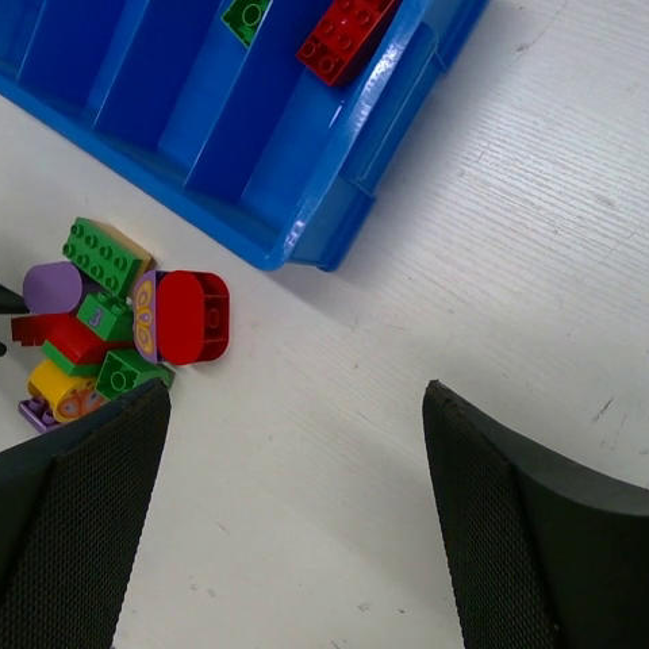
**Question:** Which way, left or right, should the view swing so the shot moves off the small green lego near (x=125, y=371) and onto the red lego near (x=350, y=30)?
**Answer:** right

**Question:** A vertical line sweeps across the photo from left to right. Which does it reach last, the red lego near (x=350, y=30) or the small green studded plastic brick near (x=98, y=256)?
**Answer:** the red lego

**Question:** Turned upside down, would this picture show the small green lego near (x=125, y=371) on the gripper's right?
**Answer:** yes

**Question:** Turn the image a quarter turn counterclockwise. Which of the red lego near (x=350, y=30) or the small green studded plastic brick near (x=98, y=256) would then be further left?
**Answer:** the red lego

